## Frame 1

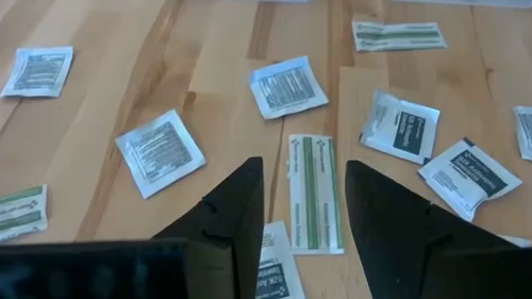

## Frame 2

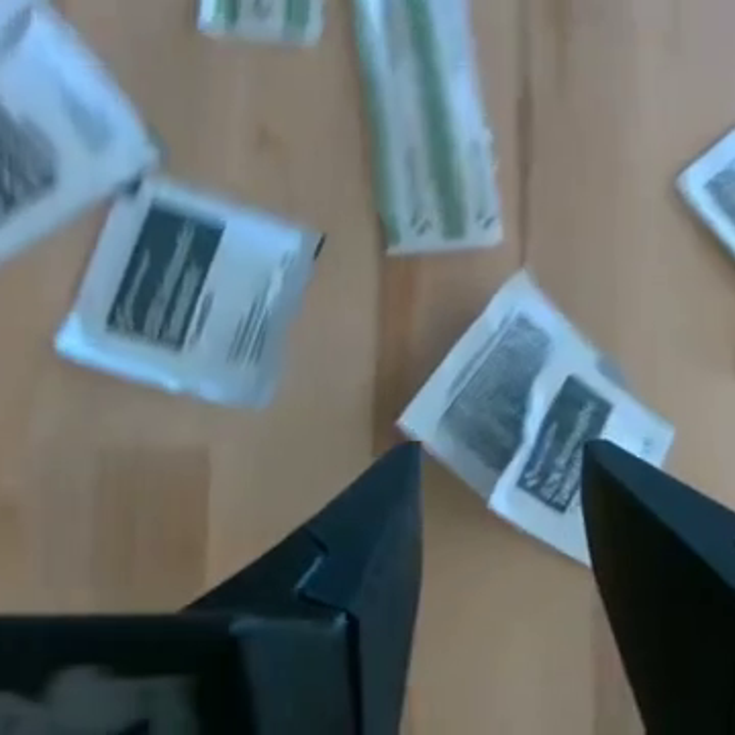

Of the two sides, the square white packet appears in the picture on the right.
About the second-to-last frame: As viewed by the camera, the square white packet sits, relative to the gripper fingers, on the left.
